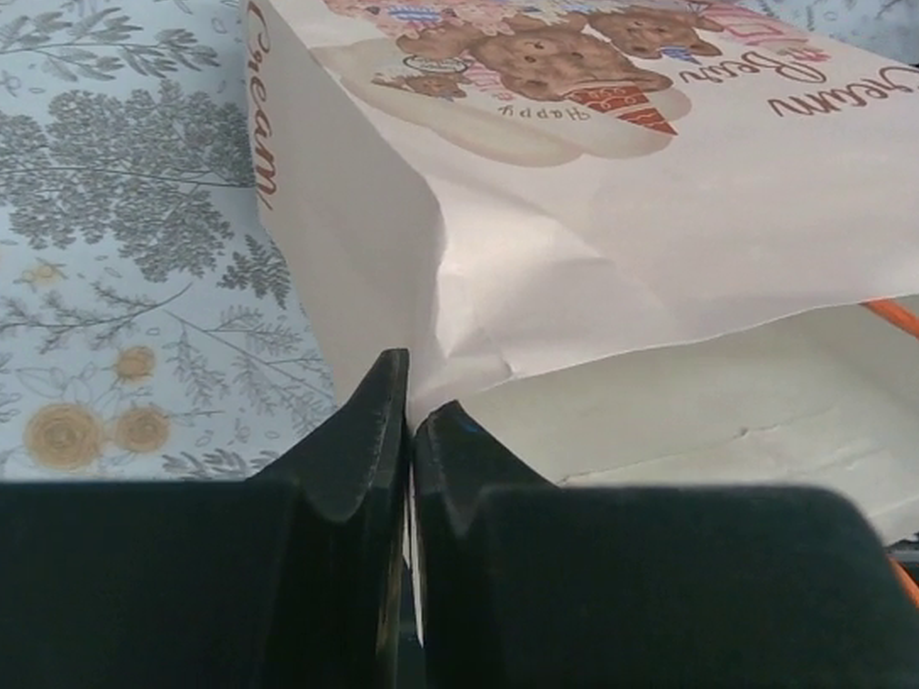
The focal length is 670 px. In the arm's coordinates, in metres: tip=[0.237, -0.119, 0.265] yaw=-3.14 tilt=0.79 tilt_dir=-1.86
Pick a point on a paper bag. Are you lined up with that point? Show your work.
Paper bag: at (535, 180)
Spot straight below the gripper: (380, 343)
Offset right in the picture ≈ 0.029 m
Offset up in the picture ≈ 0.042 m
Picture right, in the arm's axes = (cos(yaw), sin(yaw)) = (cos(-3.14), sin(-3.14)) = (-1.000, -0.002)
Picture up, in the arm's axes = (-sin(yaw), cos(yaw)) = (0.002, -1.000)
Move = offset right × picture right + offset up × picture up = 0.029 × (-1.000, -0.002) + 0.042 × (0.002, -1.000) = (-0.029, -0.042) m
Target = tip + move = (0.237, -0.119) + (-0.029, -0.042) = (0.208, -0.161) m
Distance to move = √((-0.029)² + (-0.042)²) = 0.051 m
Lined up (within 0.02 m)? 0.051 ≥ 0.02, so no
